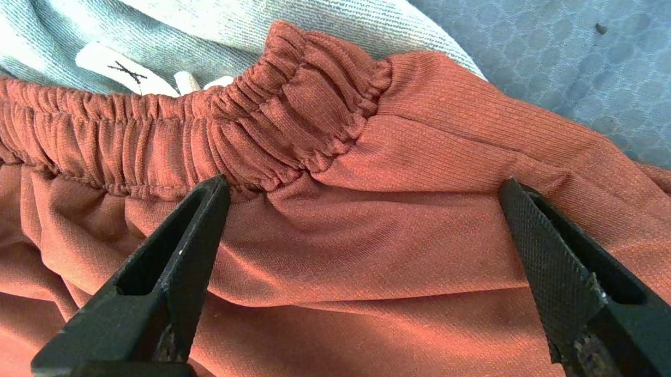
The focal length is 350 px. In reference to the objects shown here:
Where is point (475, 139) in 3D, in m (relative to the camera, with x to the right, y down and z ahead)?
(0.044, -0.015, 0.109)

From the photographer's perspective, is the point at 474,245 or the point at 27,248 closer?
the point at 474,245

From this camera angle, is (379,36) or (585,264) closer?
(585,264)

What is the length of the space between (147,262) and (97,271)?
6.6 centimetres

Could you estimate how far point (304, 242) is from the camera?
12.1 centimetres

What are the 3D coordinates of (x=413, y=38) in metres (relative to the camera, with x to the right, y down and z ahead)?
(0.024, -0.047, 0.110)

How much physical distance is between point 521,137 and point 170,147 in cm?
11.9

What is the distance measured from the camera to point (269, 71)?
4.32 inches

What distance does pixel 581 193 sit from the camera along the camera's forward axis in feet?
0.338

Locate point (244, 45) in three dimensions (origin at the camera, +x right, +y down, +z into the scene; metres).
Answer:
(-0.032, -0.051, 0.125)

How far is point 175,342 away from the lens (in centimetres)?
7.6

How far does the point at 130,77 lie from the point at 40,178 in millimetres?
59

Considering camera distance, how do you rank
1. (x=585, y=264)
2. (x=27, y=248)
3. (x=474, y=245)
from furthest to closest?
(x=27, y=248), (x=474, y=245), (x=585, y=264)

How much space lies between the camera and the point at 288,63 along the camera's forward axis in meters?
0.109

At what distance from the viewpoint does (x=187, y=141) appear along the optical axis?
0.127 metres

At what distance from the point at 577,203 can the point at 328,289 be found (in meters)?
0.081

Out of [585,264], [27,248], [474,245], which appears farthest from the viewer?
[27,248]

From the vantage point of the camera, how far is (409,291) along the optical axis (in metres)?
0.112

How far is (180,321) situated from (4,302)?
15.2 centimetres

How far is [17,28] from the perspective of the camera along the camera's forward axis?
0.134 metres

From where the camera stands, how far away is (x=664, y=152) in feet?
0.371

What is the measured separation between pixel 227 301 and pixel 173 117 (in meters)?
0.071

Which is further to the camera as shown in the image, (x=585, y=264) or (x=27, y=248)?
(x=27, y=248)
